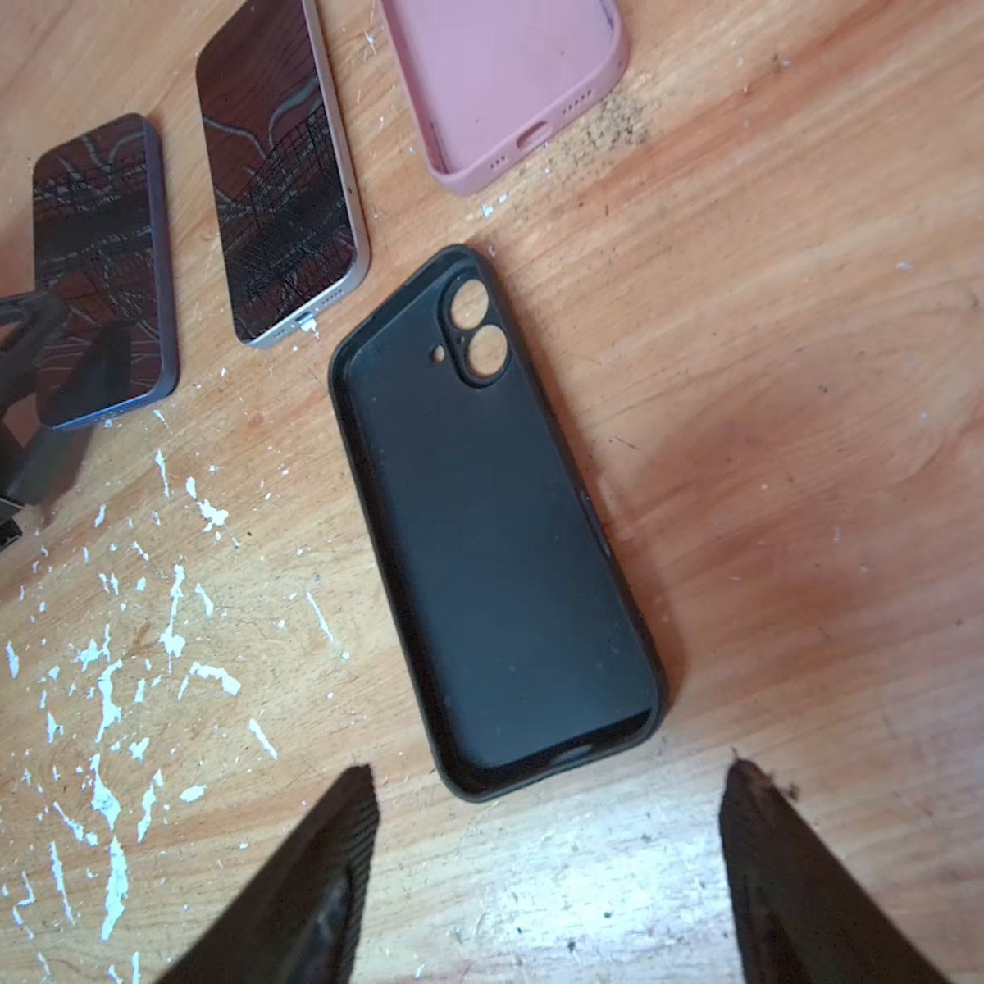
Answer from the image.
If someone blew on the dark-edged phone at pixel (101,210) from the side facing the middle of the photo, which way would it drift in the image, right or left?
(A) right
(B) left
(B) left
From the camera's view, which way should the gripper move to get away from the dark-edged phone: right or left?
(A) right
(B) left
(A) right
